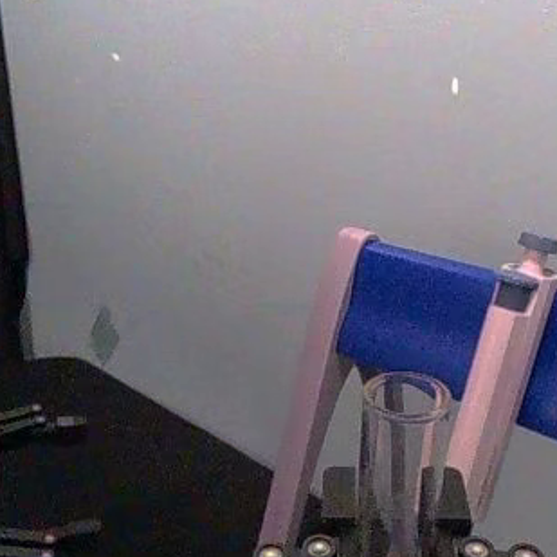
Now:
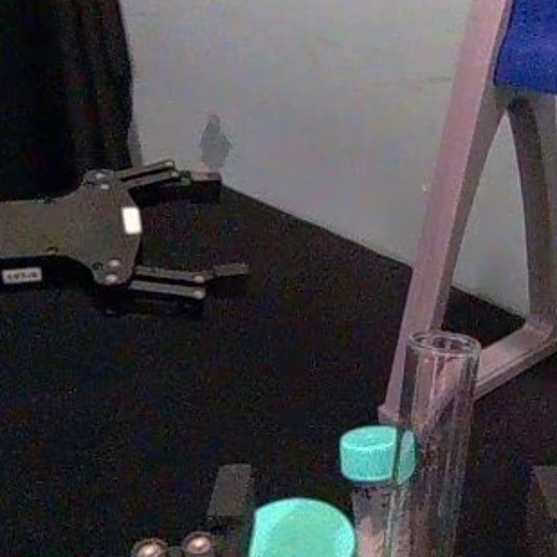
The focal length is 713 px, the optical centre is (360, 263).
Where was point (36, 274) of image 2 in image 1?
out of view
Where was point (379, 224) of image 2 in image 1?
[255, 431]
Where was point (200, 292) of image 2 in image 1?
[49, 554]
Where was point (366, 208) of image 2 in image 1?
[244, 414]
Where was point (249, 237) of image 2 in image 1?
[128, 438]
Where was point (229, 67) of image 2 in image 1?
[122, 266]
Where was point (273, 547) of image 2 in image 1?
out of view
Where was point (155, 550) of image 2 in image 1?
on the gripper
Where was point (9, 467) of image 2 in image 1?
out of view
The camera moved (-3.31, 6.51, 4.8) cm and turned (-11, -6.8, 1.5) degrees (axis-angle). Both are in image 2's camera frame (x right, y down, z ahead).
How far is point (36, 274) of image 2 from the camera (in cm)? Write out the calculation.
In image 1: out of view, so can't triangulate
Depth: about 35.3 cm
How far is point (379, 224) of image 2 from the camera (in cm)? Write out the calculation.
In image 1: (255, 431)
Lens distortion: small
Without the rotation = (255, 431) rotated by (11, 6.8, -1.5) degrees = (345, 292)
Disparity in y = 292 - 224 = 68 px
Pixels from centre = 292 - 263 = 29 px
Depth = (focal length * move down - pixels from centre * move ahead) / disparity = (713 * 6.51 - 29 * 4.8) / 68 = (4641.63 - 139.2) / 68 = 4502.43 / 68 = 66.2 cm
